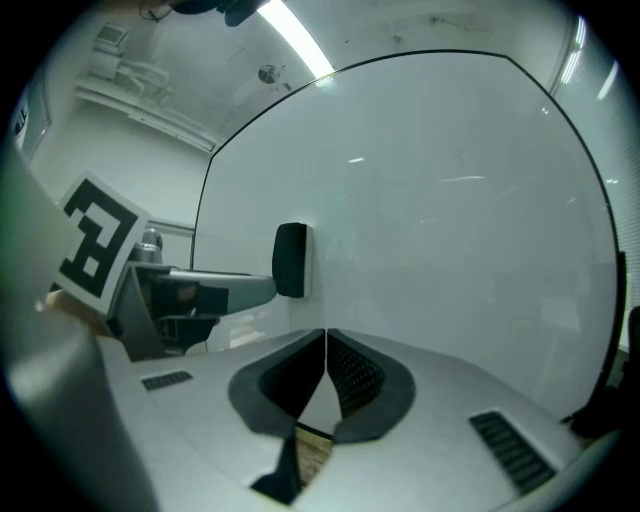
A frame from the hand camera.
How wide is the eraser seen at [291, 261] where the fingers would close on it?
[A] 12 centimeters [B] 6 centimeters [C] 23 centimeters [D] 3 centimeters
B
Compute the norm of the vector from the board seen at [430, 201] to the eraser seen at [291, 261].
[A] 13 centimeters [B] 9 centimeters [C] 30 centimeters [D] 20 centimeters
D
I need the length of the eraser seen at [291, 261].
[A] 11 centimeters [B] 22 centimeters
A
